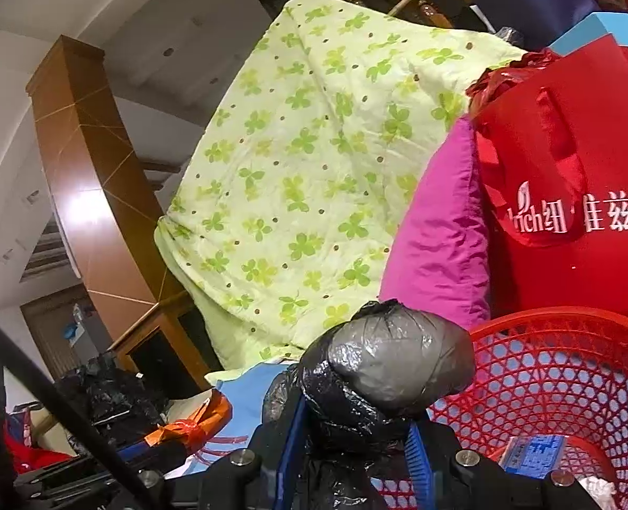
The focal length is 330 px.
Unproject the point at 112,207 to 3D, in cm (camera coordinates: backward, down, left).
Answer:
(-119.2, -23.8, 85.8)

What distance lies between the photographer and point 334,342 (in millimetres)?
100

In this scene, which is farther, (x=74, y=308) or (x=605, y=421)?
(x=74, y=308)

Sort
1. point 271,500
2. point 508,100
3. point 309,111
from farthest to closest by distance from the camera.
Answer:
1. point 309,111
2. point 508,100
3. point 271,500

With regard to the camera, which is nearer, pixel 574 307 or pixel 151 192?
pixel 574 307

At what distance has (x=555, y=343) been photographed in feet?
0.70

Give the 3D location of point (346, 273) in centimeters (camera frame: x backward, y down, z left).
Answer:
(-109.3, 6.3, -10.8)

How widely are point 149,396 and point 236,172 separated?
0.91 m

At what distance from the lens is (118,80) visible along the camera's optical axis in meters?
2.19

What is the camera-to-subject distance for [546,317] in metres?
0.22

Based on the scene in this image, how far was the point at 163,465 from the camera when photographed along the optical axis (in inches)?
6.12

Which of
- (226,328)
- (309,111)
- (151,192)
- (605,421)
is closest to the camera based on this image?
(605,421)

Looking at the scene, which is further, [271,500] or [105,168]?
[105,168]

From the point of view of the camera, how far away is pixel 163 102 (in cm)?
281.2

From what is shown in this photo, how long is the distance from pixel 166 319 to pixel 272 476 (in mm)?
1237

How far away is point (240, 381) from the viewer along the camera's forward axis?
2.811 feet

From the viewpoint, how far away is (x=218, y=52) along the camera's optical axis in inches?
109.90

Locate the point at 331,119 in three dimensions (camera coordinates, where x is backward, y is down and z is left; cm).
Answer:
(-113.5, -50.4, -5.5)

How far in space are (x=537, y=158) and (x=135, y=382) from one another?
1.34m

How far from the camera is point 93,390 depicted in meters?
0.94

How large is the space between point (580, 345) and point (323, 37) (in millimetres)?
1211

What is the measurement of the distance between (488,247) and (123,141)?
1763 millimetres

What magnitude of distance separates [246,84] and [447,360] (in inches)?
55.82
